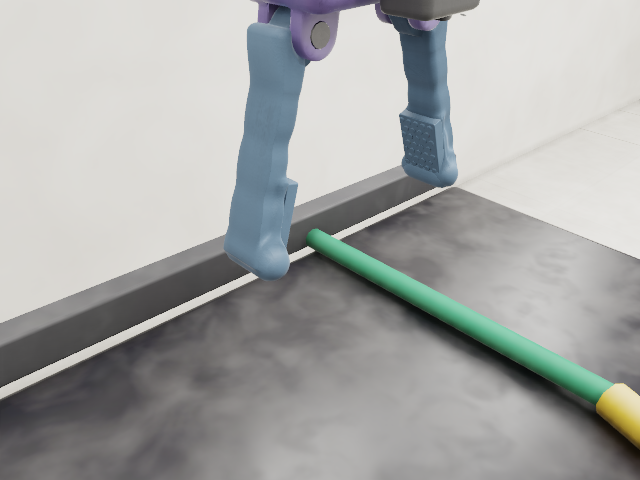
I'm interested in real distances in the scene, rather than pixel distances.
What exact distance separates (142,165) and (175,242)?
292mm

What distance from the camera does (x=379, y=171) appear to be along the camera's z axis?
2.48 meters

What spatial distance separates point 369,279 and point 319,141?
175.7 centimetres

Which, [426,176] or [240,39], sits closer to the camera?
[426,176]

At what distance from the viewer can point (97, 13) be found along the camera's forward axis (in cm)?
142.6

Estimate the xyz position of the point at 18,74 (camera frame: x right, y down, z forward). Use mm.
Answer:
(-679, -373, 1355)

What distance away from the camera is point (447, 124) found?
11.50 inches

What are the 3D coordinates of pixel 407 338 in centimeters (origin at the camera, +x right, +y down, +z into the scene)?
(5.7, 6.4, 39.0)

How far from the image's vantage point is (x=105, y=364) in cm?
35.8

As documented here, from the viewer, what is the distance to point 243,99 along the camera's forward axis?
1.83 meters

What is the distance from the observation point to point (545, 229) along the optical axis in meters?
0.53

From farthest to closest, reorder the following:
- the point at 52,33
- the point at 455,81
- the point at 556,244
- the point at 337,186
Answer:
the point at 455,81 > the point at 337,186 > the point at 52,33 > the point at 556,244

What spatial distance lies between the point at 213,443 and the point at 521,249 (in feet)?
1.00

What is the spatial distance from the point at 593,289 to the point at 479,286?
8.6 centimetres

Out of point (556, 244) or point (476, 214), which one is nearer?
point (556, 244)

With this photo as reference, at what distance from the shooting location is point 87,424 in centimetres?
31.8

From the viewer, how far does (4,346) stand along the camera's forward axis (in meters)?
0.33

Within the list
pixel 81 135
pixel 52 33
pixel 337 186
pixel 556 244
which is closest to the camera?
pixel 556 244

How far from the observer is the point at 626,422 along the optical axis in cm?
31.6

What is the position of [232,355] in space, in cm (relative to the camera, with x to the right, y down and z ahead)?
(-5.4, 7.1, 36.9)

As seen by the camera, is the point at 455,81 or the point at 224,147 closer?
the point at 224,147

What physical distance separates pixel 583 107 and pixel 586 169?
2.331 feet

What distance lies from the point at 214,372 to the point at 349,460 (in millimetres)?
98
